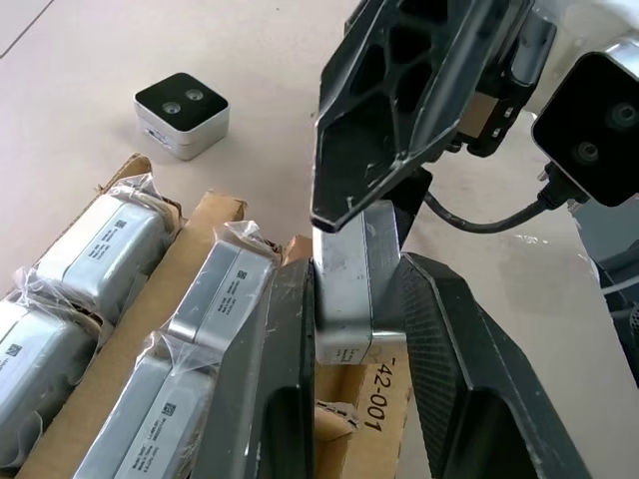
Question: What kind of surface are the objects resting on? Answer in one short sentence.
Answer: They are on a plain, pale tabletop.

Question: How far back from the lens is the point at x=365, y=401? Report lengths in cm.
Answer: approximately 13.8 centimeters

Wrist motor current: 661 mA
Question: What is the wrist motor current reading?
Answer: 661 mA

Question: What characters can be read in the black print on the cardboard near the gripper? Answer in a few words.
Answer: "42-001"

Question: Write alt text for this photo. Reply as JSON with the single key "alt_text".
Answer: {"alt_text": "Black gripper fingers around a silver boxy device, beside similar plastic-wrapped devices in cardboard packaging."}

